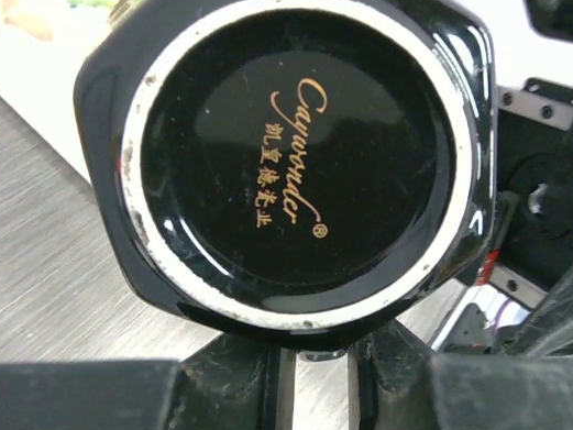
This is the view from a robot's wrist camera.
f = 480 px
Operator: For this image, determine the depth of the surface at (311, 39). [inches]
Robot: It's roughly 2.8 inches from the lens.
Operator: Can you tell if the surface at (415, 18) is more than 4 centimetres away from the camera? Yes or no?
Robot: Yes.
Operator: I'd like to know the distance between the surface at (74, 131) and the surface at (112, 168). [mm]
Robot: They're about 393 millimetres apart.
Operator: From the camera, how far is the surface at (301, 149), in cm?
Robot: It's roughly 7.8 centimetres from the lens.
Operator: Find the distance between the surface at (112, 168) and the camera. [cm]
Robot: Depth: 7.6 centimetres.
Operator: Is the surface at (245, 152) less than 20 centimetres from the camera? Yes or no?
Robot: Yes.
